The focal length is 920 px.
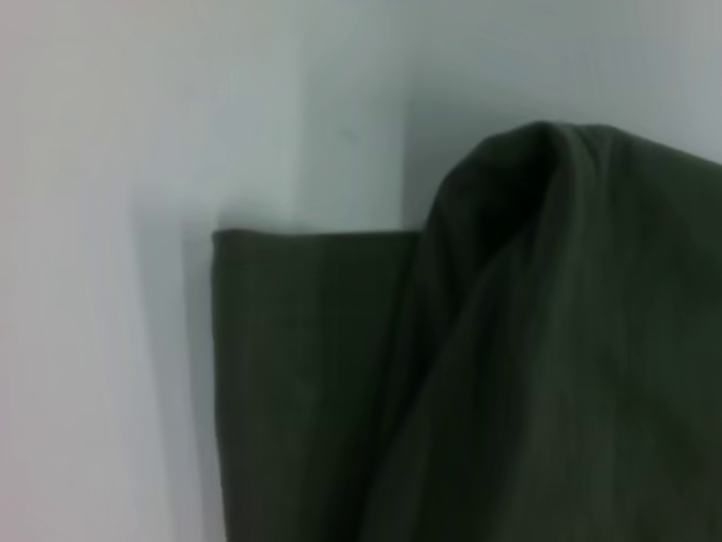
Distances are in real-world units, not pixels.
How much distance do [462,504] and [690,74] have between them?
0.549 ft

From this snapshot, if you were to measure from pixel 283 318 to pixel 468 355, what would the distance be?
0.041 meters

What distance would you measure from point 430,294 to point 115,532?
3.34 inches

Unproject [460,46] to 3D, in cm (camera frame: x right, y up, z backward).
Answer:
(2.7, 6.0, -24.6)

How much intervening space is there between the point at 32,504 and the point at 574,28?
19.3 cm

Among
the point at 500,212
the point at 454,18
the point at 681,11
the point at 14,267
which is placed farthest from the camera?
the point at 681,11

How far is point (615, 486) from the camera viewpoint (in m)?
0.237

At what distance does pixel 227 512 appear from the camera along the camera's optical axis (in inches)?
7.62

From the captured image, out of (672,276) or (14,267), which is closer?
(14,267)

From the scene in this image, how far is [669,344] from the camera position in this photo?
0.809 ft

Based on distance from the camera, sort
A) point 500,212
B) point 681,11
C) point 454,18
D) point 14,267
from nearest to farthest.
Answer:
point 14,267 → point 500,212 → point 454,18 → point 681,11

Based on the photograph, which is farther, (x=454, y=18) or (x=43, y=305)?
(x=454, y=18)

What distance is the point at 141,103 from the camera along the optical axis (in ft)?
0.653

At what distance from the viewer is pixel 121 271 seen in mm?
192

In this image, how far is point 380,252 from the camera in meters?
0.219

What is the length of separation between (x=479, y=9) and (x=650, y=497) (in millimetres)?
137

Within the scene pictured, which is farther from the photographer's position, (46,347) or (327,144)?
(327,144)

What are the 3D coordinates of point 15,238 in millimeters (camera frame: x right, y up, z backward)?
(-68, 6, -182)

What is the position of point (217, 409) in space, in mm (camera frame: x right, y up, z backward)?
(-30, -29, -195)

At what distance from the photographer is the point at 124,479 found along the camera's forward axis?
18.6 cm

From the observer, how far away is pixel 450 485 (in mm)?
194

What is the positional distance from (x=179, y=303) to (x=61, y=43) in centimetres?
5.9

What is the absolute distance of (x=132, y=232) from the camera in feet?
0.636
